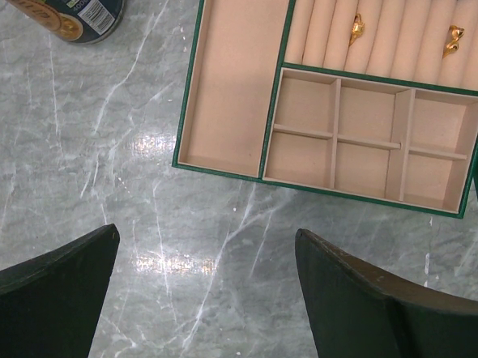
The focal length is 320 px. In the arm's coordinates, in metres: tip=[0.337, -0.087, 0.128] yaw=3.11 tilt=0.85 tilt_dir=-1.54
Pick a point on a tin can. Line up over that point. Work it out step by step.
Tin can: at (81, 22)
Going straight down, the gripper lands at: (221, 212)
Offset right in the image ≈ -0.102 m
Offset up in the image ≈ 0.141 m
Image right, in the arm's axes = (cos(yaw), sin(yaw)) = (cos(3.11), sin(3.11)) = (-1.000, 0.032)
Image up, in the arm's axes = (-sin(yaw), cos(yaw)) = (-0.032, -1.000)
Move = offset right × image right + offset up × image up = -0.102 × (-1.000, 0.032) + 0.141 × (-0.032, -1.000) = (0.097, -0.144) m
Goal = tip + move = (0.337, -0.087) + (0.097, -0.144) = (0.434, -0.231) m
Distance to move = √(0.097² + (-0.144)²) = 0.174 m
Lined up to begin with (within 0.02 m)? 0.174 ≥ 0.02, so no
